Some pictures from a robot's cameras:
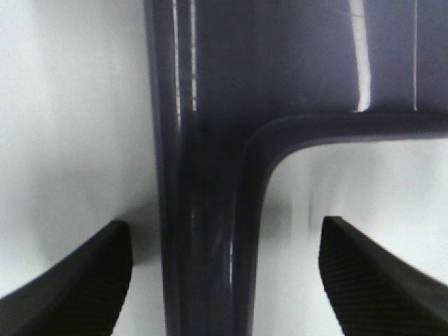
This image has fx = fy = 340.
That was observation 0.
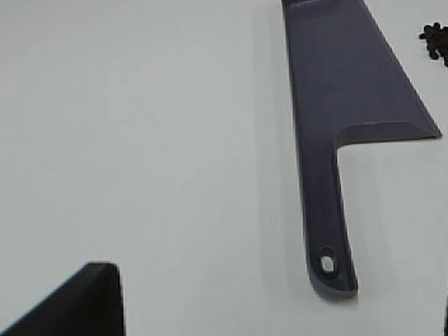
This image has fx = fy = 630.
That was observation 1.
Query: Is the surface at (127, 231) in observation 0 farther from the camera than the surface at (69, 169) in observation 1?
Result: no
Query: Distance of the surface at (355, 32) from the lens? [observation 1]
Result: 52.6 centimetres
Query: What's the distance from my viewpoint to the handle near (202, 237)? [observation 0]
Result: 12.4 centimetres
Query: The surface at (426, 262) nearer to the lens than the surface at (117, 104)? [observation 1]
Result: yes
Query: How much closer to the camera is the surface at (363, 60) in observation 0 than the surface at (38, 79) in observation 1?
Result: 41.1 centimetres
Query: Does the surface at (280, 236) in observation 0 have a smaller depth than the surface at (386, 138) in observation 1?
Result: yes
